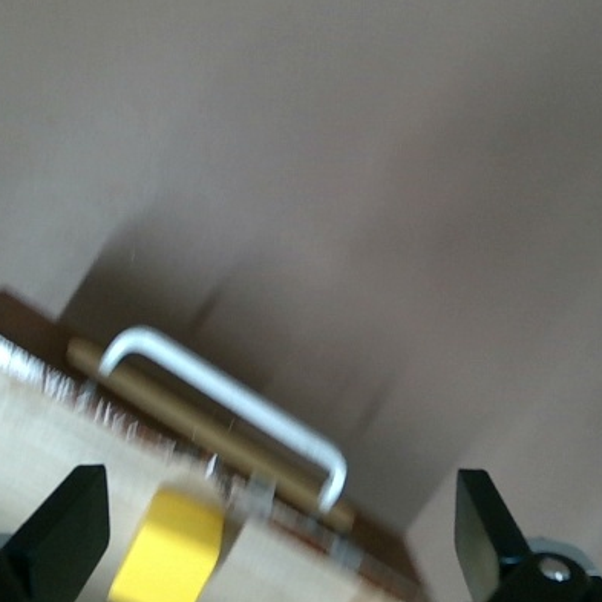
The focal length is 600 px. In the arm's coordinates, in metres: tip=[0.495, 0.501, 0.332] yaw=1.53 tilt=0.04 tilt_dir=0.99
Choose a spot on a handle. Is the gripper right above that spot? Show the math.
Handle: pixel (144, 342)
Going straight down, the gripper lands at: (296, 284)
Offset right in the image ≈ -0.089 m
Offset up in the image ≈ -0.009 m
Image right, in the arm's axes = (cos(yaw), sin(yaw)) = (cos(1.53), sin(1.53)) = (0.041, 0.999)
Image up, in the arm's axes = (-sin(yaw), cos(yaw)) = (-0.999, 0.041)
Move = offset right × image right + offset up × image up = -0.089 × (0.041, 0.999) + (-0.009) × (-0.999, 0.041) = (0.005, -0.089) m
New position = tip + move = (0.495, 0.501) + (0.005, -0.089) = (0.500, 0.412) m
Length of the move = √(0.005² + (-0.089)²) = 0.089 m
Lined up (within 0.02 m)? 0.089 ≥ 0.02, so no
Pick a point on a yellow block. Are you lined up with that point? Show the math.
Yellow block: pixel (172, 558)
Going straight down, the gripper lands at: (296, 284)
Offset right in the image ≈ -0.076 m
Offset up in the image ≈ -0.141 m
Image right, in the arm's axes = (cos(yaw), sin(yaw)) = (cos(1.53), sin(1.53)) = (0.041, 0.999)
Image up, in the arm's axes = (-sin(yaw), cos(yaw)) = (-0.999, 0.041)
Move = offset right × image right + offset up × image up = -0.076 × (0.041, 0.999) + (-0.141) × (-0.999, 0.041) = (0.138, -0.082) m
New position = tip + move = (0.495, 0.501) + (0.138, -0.082) = (0.633, 0.419) m
Length of the move = √(0.138² + (-0.082)²) = 0.161 m
Lined up (within 0.02 m)? 0.161 ≥ 0.02, so no
